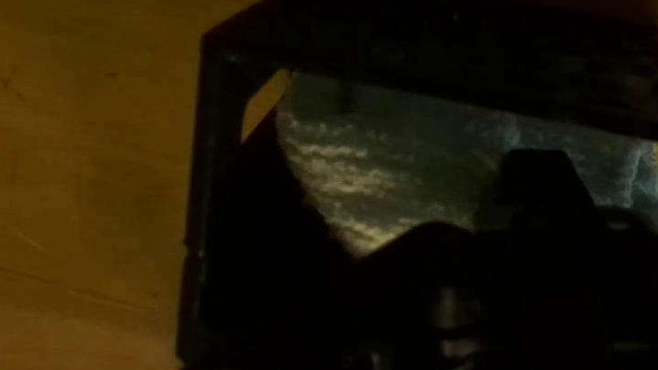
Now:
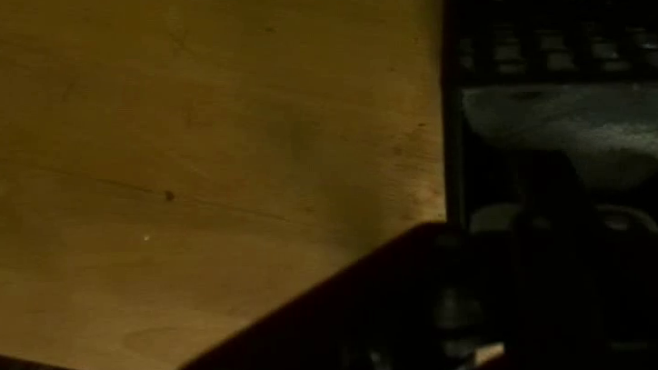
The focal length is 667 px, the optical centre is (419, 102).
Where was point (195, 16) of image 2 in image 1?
[25, 53]
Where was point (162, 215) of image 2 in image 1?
out of view
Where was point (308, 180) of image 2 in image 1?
[155, 258]
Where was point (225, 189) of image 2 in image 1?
[57, 262]
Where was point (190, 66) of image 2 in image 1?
[17, 112]
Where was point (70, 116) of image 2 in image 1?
out of view
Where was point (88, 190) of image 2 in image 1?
out of view
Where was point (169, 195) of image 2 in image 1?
out of view
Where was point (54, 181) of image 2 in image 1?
out of view
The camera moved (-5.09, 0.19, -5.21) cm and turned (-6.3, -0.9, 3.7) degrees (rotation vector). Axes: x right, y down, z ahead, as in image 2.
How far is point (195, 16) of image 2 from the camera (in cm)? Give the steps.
Same point in image 1: (25, 53)
Lens distortion: small
Corrected for the turn = (25, 53) rotated by (6.3, 0.9, -3.7) degrees = (30, 5)
Parallax in x = 30 - 195 = -165 px
Pixels from centre = 30 - 419 = -389 px
Depth = (focal length * move right - pixels from centre * move ahead) / parallax = (667 * (-5.09) - (-389) * (-5.21)) / (-165) = (-3395.03 - 2026.69) / (-165) = -5421.72 / (-165) = 32.9 cm
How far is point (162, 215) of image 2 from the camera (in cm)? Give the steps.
Same point in image 1: out of view, so can't triangulate
Depth by eye: about 37.9 cm
